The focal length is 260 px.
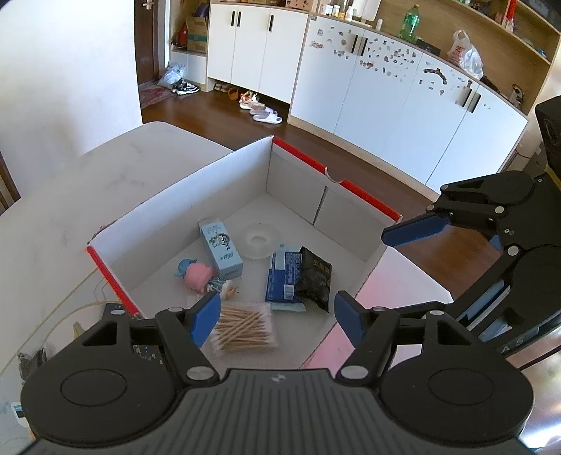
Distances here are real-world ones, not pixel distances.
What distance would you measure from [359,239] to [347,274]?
5.0 centimetres

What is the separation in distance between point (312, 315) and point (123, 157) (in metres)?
0.43

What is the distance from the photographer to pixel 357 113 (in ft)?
4.54

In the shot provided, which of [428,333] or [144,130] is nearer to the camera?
[428,333]

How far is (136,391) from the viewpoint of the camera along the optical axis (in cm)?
4.9

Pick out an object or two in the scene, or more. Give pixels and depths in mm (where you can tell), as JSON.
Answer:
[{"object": "clear tape roll", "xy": [261, 240]}, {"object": "black snack bag", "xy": [313, 279], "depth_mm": 297}, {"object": "pink-headed doll", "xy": [198, 274], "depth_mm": 283}, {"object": "light blue carton", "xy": [221, 249], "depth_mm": 301}, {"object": "blue packet", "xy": [282, 276], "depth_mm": 314}, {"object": "pale tabletop", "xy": [70, 196], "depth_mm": 333}]

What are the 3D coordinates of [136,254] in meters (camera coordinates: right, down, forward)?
(-0.167, 0.020, 0.262)

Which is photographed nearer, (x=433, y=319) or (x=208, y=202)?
(x=433, y=319)

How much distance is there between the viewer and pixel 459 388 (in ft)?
0.15

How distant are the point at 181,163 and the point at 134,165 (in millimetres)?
89

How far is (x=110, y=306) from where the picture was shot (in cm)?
26.1

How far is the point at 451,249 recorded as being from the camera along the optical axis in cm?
125.6

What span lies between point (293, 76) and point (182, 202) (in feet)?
5.13

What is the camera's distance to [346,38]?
1123 millimetres

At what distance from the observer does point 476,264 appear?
1.22 meters

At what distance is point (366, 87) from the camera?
4.113ft

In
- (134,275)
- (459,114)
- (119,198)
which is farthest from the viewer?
(459,114)

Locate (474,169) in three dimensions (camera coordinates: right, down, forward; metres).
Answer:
(1.092, -0.393, 1.166)
